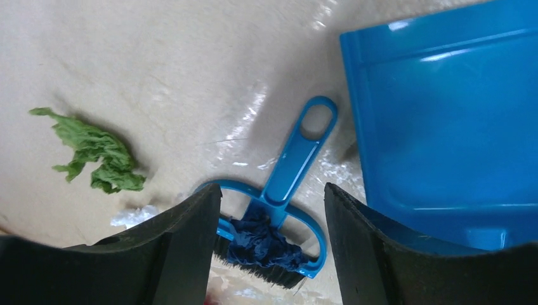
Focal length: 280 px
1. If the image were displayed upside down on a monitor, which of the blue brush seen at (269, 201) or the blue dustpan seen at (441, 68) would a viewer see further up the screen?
the blue brush
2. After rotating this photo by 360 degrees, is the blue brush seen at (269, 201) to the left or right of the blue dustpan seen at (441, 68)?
left
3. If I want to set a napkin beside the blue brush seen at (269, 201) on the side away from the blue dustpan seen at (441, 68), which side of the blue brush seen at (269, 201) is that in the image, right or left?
left
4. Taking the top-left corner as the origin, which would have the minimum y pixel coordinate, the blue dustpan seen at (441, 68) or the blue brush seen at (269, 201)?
the blue dustpan
